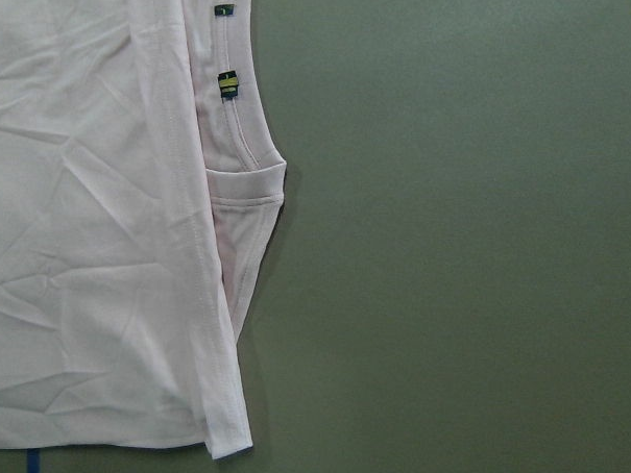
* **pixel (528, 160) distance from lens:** 256mm
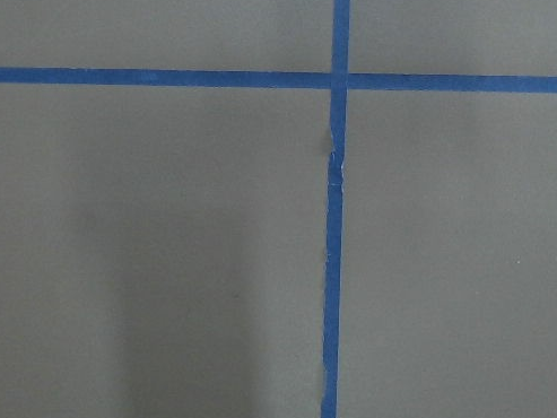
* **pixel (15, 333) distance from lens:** 352mm
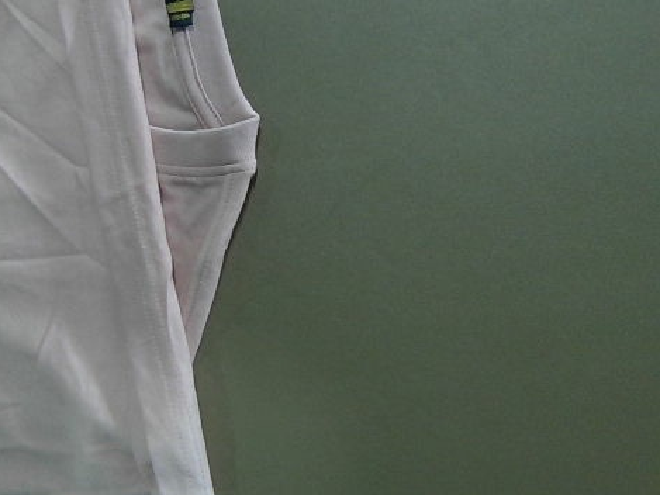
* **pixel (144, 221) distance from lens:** 291mm
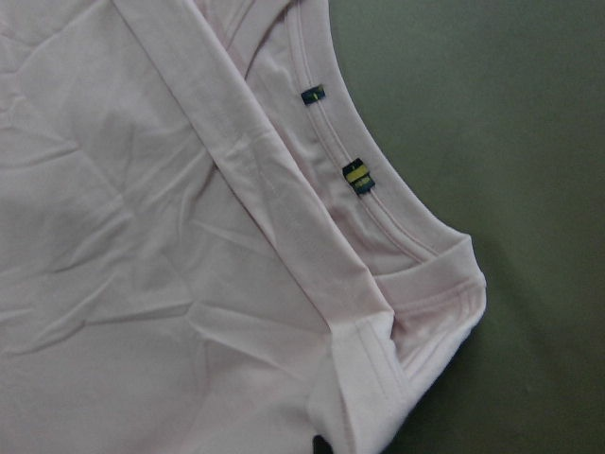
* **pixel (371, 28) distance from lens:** 231mm
